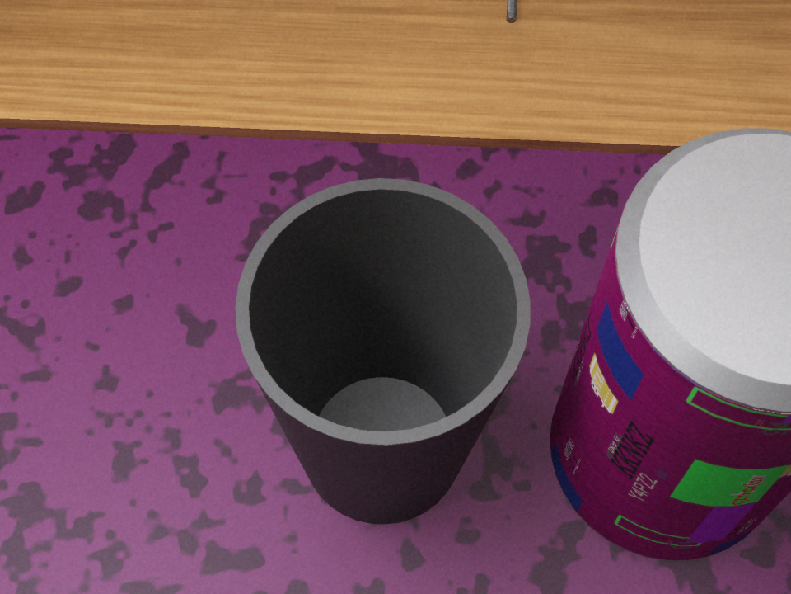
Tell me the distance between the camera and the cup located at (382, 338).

approx. 355 millimetres

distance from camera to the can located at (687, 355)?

approx. 251 millimetres

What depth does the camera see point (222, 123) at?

approx. 411 millimetres

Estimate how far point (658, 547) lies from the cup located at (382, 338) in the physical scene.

approx. 93 millimetres

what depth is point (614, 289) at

approx. 266 millimetres

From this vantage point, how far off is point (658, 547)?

approx. 341 millimetres

